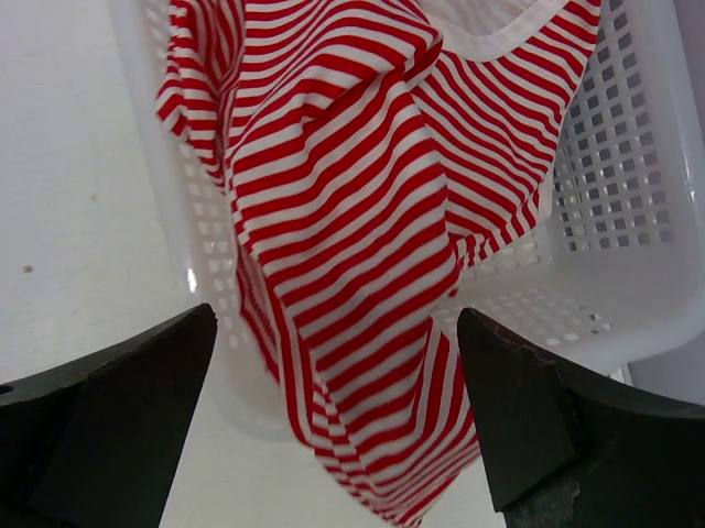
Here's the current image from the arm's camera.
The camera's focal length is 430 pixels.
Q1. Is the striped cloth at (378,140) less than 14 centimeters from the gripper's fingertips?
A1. yep

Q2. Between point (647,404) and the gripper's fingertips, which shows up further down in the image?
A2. point (647,404)

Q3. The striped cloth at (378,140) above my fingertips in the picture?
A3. yep

